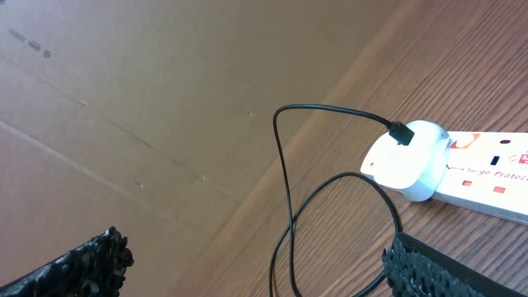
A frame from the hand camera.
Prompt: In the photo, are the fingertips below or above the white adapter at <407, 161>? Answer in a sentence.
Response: The fingertips appear below the white adapter at <407, 161> in the photo.

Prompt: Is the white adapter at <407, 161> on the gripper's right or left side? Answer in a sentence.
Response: To grasp the white adapter at <407, 161>, the jaws have to slide right.

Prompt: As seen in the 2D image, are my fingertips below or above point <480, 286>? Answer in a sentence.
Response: The fingertips appear above point <480, 286> in the 2D image.

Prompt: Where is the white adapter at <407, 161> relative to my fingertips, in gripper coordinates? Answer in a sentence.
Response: In the end effector's own frame, reaching the white adapter at <407, 161> takes a move of 131 mm right, 40 mm down and 143 mm forward.

